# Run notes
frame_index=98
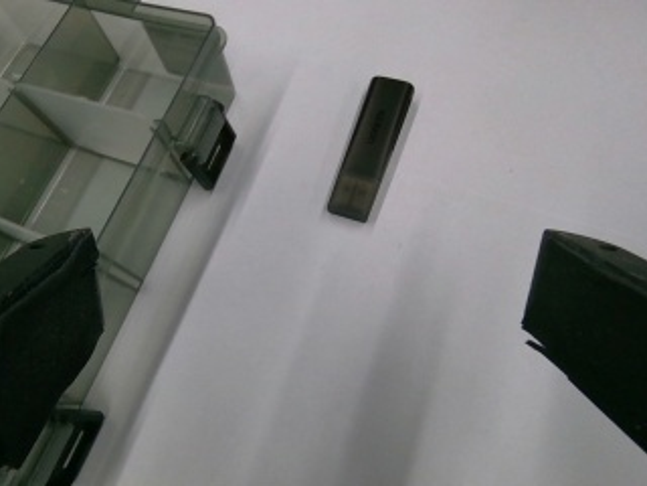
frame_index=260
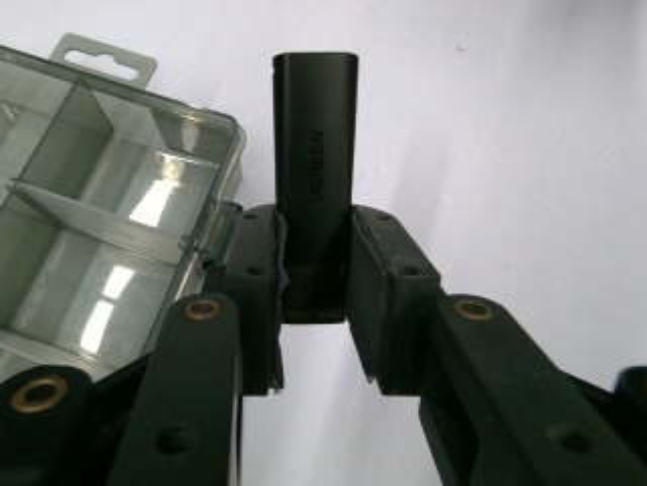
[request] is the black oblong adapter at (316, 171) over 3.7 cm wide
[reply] No
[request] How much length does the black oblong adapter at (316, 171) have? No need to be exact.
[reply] 6 cm
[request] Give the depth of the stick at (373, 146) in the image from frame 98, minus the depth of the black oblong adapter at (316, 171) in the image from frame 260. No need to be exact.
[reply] 8 cm
